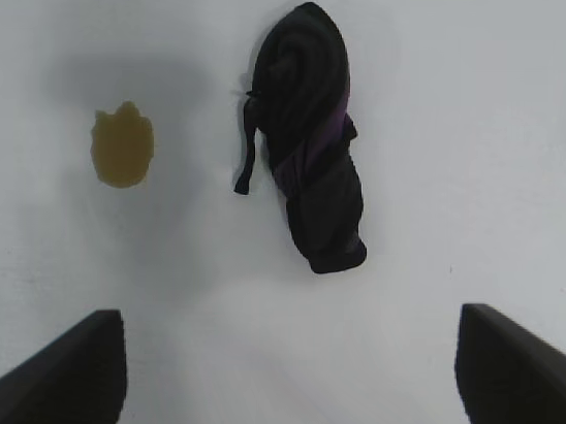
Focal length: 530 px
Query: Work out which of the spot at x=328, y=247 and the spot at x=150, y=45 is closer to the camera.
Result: From the camera's viewpoint, the closer of the spot at x=328, y=247 and the spot at x=150, y=45 is the spot at x=328, y=247.
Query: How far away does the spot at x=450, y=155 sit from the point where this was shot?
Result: Seen from the camera, the spot at x=450, y=155 lies at a depth of 258 millimeters.
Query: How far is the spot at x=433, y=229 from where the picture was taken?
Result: The camera is separated from the spot at x=433, y=229 by 259 millimeters.
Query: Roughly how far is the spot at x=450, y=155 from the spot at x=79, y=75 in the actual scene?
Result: The Euclidean distance from the spot at x=450, y=155 to the spot at x=79, y=75 measures 211 millimeters.
